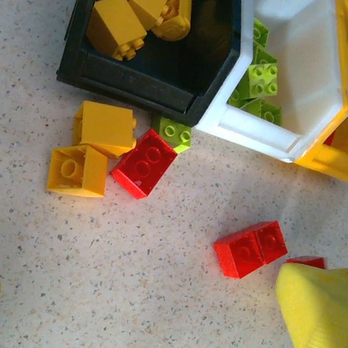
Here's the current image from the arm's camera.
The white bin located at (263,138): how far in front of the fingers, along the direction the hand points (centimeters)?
18.1

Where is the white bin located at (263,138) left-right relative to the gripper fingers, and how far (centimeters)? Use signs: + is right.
+11.7

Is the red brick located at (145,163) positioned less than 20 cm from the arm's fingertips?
yes

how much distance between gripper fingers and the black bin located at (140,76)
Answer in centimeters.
15.9

